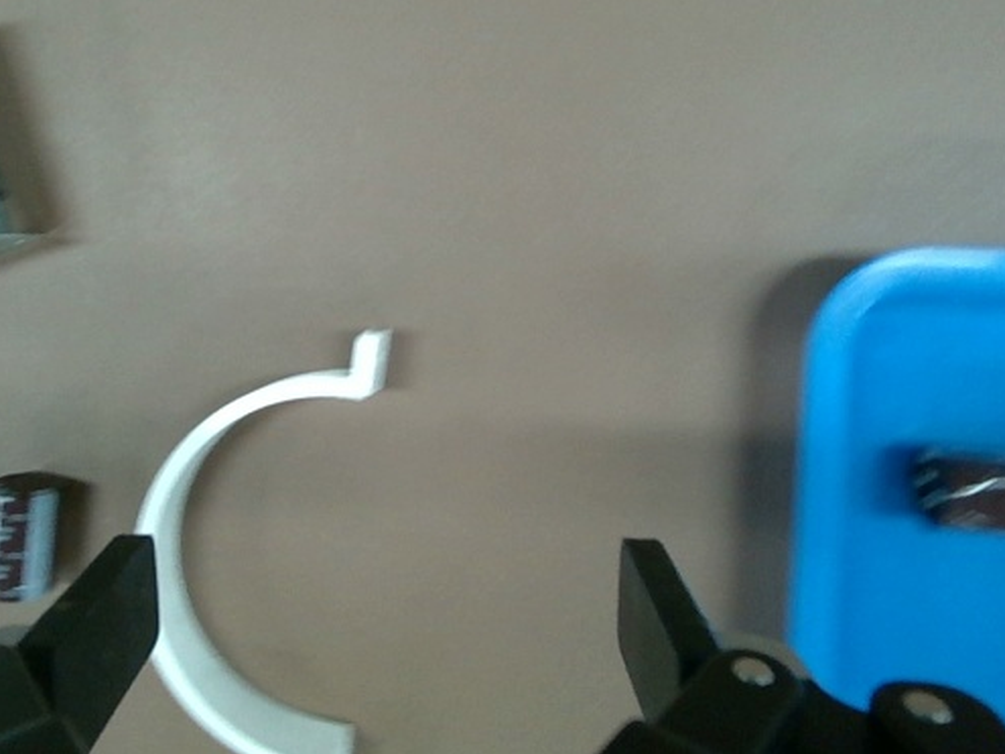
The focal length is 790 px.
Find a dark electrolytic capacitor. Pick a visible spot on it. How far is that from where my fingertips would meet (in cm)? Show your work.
Where the fingertips would meet: pixel (387, 580), depth ≈ 16.4 cm
Dark electrolytic capacitor: pixel (21, 509), depth ≈ 31.7 cm
Ahead = object depth − fingertip depth = 31.7 − 16.4 = 15.3 cm
Right of the fingertips ≈ -15.8 cm
Down from the fingertips ≈ 3.0 cm
Distance = √(ahead² + right² + down²) = √(15.3² + (-15.8)² + 3.0²) = 22.2 cm
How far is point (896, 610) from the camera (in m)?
0.306
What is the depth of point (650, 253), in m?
0.310
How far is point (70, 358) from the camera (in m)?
0.339
